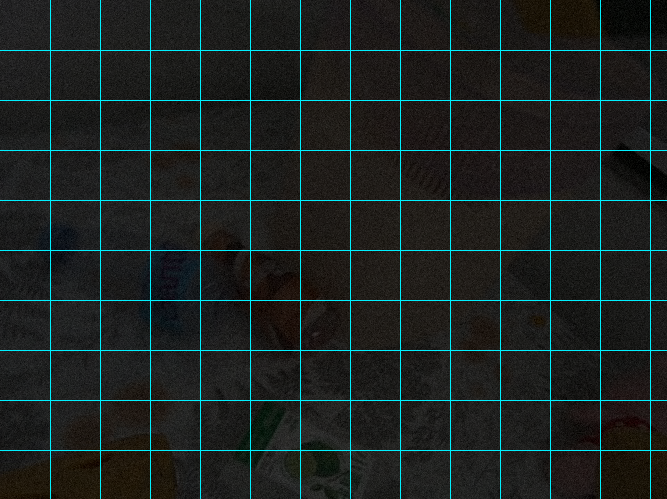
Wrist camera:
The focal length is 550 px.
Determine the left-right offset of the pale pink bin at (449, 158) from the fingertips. 0.046 m to the right
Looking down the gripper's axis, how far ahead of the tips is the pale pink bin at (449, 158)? Approx. 0.292 m
